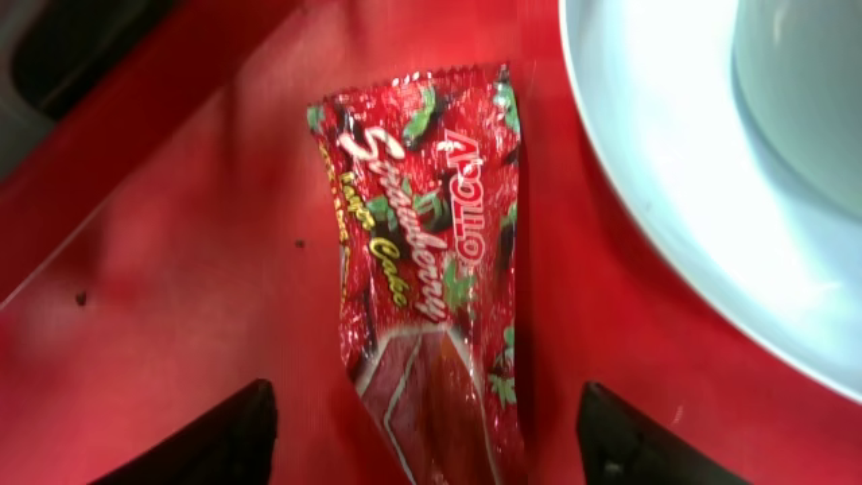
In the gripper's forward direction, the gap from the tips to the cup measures 0.05 meters.
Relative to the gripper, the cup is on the right.
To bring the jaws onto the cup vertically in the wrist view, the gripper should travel 0.07 meters up.
